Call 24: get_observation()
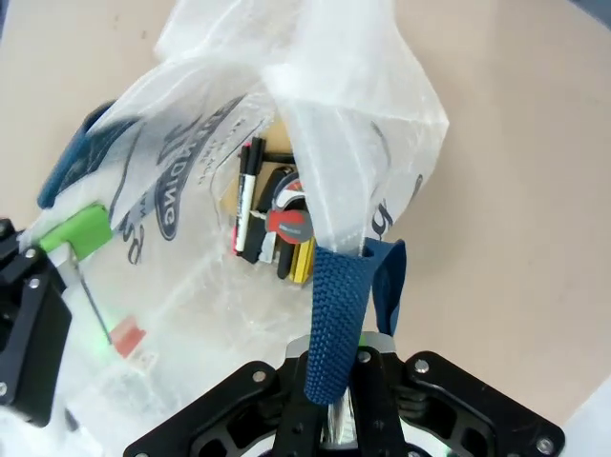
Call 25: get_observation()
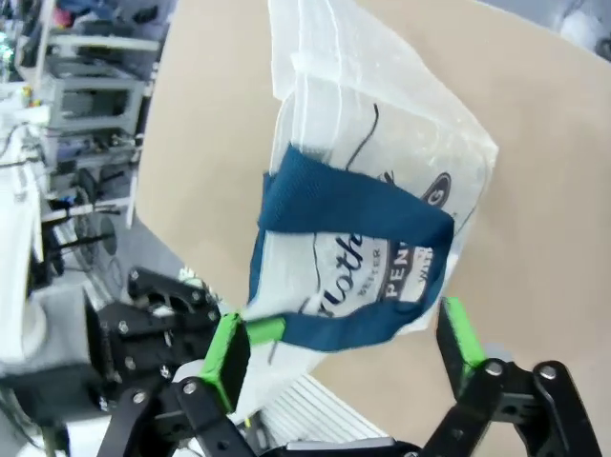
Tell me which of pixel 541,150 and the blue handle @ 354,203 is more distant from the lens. Pixel 541,150
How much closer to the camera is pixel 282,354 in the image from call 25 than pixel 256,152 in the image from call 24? 0.075 m
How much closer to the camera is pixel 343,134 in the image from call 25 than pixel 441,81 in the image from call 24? 0.139 m
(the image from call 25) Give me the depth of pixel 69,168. 1.785 m
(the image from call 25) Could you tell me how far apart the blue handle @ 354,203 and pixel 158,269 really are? 2.278 m
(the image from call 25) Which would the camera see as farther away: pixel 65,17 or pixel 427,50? Pixel 65,17
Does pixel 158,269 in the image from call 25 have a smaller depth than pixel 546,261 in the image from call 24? No
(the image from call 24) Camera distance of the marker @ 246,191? 0.346 m
